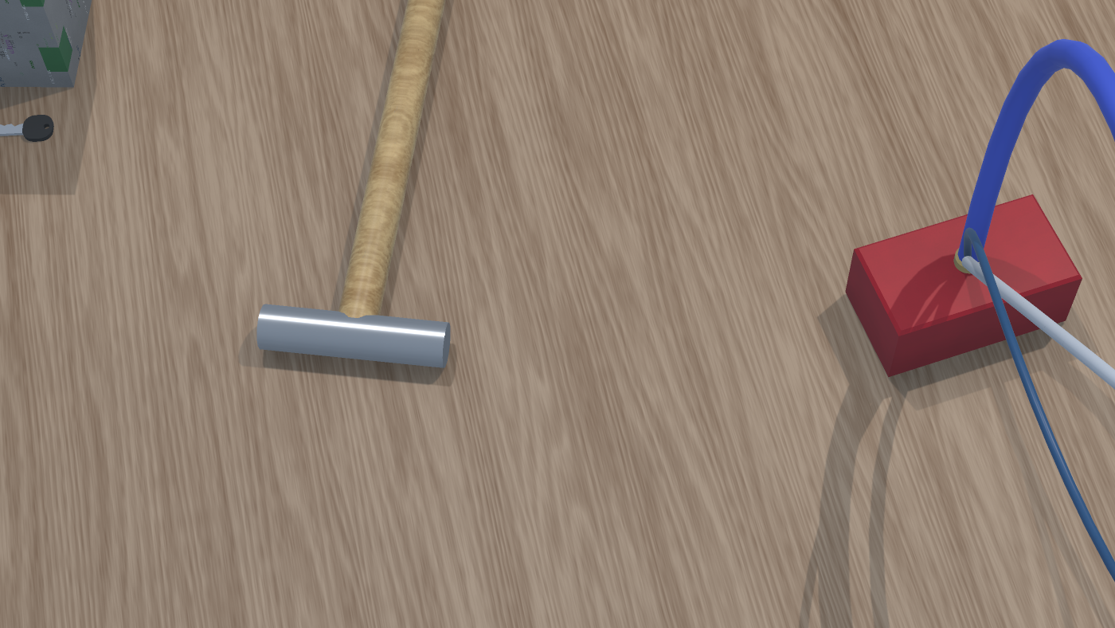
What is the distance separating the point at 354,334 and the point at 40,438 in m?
0.19

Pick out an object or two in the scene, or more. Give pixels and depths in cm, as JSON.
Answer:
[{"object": "key", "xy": [31, 128], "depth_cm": 121.2}]

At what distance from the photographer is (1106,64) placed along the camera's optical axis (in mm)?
870

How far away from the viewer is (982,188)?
3.422 ft

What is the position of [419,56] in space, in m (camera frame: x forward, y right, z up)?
(1.209, -0.088, 0.164)

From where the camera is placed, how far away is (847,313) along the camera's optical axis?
1130 millimetres

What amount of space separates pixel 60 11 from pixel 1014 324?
62.1 cm

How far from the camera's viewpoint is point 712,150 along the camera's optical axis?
1195 millimetres

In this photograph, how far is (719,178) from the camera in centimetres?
118.3

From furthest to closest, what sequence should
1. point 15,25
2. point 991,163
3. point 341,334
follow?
point 15,25 → point 341,334 → point 991,163

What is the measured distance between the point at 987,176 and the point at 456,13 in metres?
0.40

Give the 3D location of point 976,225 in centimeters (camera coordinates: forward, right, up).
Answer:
(106.1, 23.4, 5.0)

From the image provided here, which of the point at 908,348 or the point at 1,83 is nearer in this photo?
the point at 908,348

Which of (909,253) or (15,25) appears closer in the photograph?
(909,253)

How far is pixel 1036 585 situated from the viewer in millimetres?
1036

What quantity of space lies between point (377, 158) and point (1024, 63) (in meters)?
0.42

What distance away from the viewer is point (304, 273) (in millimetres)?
1153

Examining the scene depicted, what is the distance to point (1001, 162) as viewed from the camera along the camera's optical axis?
1.03m
